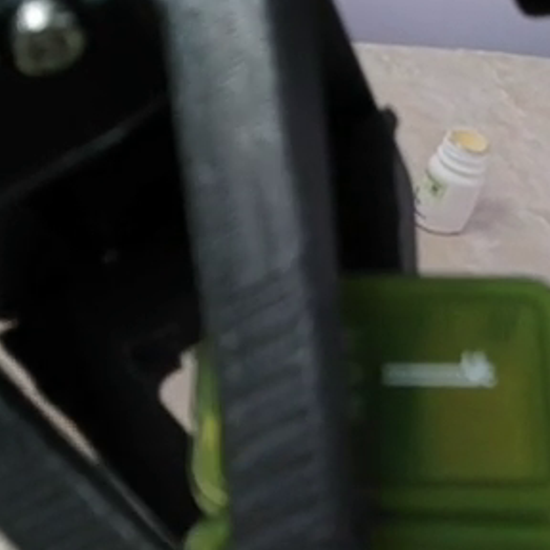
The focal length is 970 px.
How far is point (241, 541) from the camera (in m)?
0.079
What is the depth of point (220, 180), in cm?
7.7
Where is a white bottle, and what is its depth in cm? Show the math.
Position in the image: (451, 182)
Edge pixels: (428, 230), (477, 131)
Size in pixels = sqrt((477 - 428)**2 + (230 - 131)**2) = 110 px
Actual size ~ 5.5 cm
Depth = focal length * actual size / size in pixels = 970 * 5.5 / 110 = 48.5 cm
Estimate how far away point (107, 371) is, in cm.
13.9
